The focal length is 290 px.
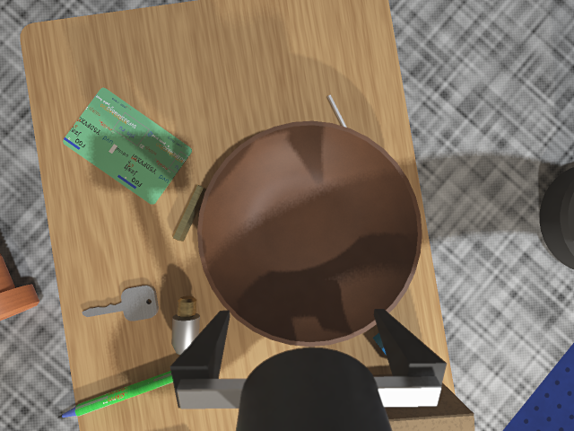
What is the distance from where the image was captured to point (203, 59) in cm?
23.3

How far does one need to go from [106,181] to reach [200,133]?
8.2 centimetres

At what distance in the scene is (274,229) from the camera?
228mm

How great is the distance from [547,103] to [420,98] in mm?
106

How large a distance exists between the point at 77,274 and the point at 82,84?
0.483 feet

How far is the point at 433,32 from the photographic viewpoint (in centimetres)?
23.9

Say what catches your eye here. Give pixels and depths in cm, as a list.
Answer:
- card [127,145]: 22.9 cm
- key [131,304]: 22.4 cm
- bowl [309,233]: 22.9 cm
- plug [185,324]: 21.0 cm
- pen [119,395]: 21.8 cm

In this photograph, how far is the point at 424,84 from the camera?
238 millimetres

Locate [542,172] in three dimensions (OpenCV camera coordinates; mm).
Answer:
(208, -35, 240)

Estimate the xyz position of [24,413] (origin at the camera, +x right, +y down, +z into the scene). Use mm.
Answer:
(-200, 151, 224)

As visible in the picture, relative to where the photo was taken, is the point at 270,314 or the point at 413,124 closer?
the point at 270,314

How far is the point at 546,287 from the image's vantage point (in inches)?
9.38

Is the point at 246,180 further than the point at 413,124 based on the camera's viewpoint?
No

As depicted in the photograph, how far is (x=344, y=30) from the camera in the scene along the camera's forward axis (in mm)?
237

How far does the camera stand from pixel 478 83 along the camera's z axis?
0.24 metres

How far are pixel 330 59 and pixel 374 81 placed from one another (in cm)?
3.9

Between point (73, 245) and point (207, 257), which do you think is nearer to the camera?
point (207, 257)

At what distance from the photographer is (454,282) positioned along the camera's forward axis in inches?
9.29
